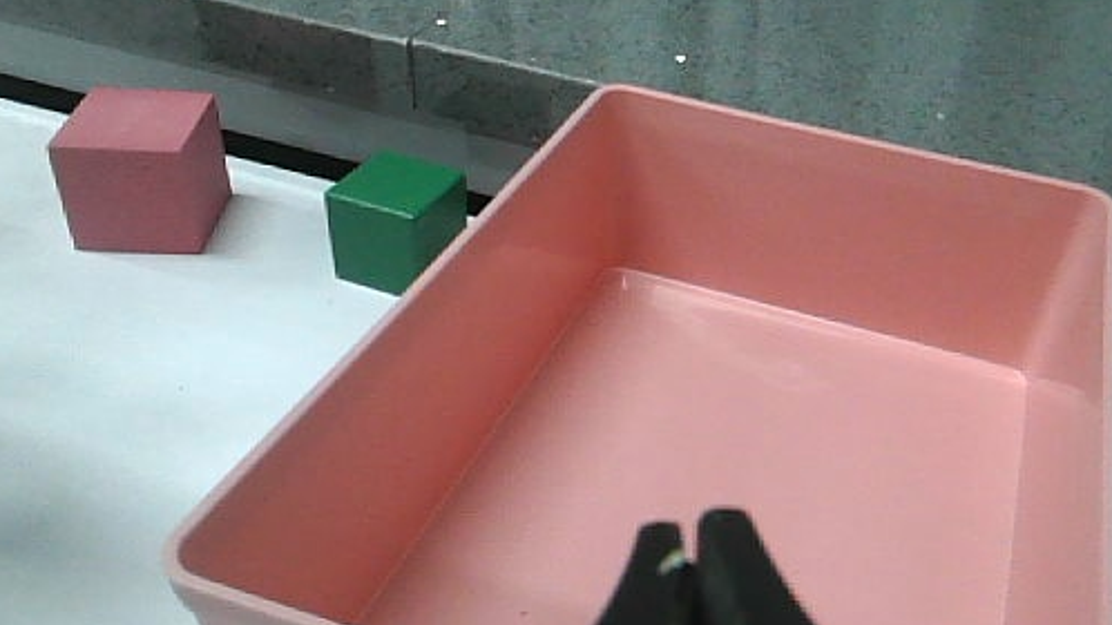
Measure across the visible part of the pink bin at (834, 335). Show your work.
True size ≈ 25.2 cm
Edge pixels: (263, 442), (1111, 486)
Apparent size = √((1111 − 263)² + (486 − 442)²) = 849 px
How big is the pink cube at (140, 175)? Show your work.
True size ≈ 8.2 cm
Edge pixels: (140, 90), (140, 251)
Apparent size = 251 − 90 = 161 px
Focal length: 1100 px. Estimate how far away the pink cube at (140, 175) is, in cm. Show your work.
Distance = focal length × true size / apparent size = 1100 × 8.2 / 161 = 56.0 cm
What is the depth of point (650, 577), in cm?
9.8
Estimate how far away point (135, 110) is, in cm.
54.5
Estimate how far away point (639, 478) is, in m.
0.45
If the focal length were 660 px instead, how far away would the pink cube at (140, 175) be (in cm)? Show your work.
Distance = focal length × true size / apparent size = 660 × 8.2 / 161 = 33.6 cm
